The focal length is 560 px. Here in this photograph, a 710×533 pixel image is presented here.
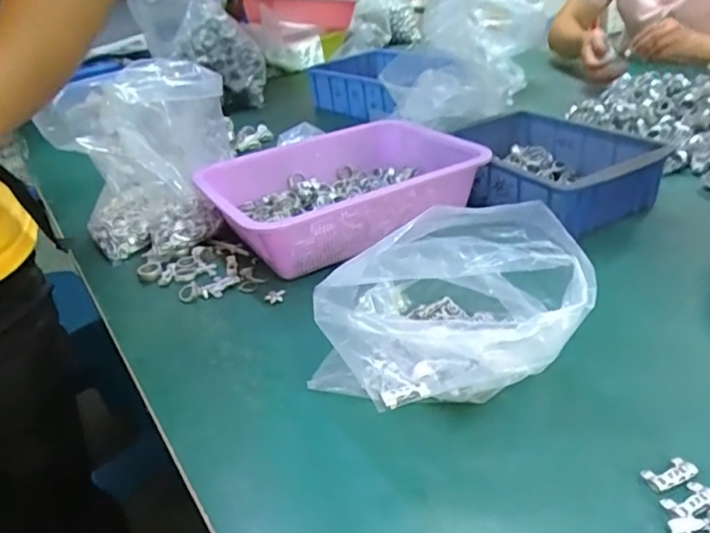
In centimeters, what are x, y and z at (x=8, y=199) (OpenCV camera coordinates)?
(-32.7, -6.3, 52.8)

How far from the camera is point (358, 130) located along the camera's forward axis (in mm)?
759

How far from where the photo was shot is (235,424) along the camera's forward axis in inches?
16.02

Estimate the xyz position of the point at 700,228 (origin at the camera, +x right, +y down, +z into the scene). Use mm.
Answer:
(367, -40, 593)

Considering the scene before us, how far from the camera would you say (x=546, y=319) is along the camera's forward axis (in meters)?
0.338

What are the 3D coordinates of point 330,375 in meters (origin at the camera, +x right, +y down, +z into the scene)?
(-0.019, 0.085, 0.438)

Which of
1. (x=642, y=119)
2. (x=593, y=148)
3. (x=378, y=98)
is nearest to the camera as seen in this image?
(x=593, y=148)

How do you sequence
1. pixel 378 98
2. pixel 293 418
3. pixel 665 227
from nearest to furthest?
1. pixel 293 418
2. pixel 665 227
3. pixel 378 98

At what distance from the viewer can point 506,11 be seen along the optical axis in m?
1.081

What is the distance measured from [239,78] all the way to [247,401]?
3.010 ft

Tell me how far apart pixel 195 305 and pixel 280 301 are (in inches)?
3.45

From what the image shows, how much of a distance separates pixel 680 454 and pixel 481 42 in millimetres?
932

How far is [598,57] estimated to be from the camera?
105.0 centimetres

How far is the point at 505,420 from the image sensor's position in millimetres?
394

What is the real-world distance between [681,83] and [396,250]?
718 mm

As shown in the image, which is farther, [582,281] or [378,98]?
[378,98]

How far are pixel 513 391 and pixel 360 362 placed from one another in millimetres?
116

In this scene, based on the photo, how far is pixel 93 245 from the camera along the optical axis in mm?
682

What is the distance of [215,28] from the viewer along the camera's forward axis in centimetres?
117.0

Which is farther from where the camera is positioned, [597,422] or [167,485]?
[167,485]

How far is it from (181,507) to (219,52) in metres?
0.890

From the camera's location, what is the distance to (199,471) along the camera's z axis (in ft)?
1.224

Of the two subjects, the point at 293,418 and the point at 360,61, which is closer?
the point at 293,418
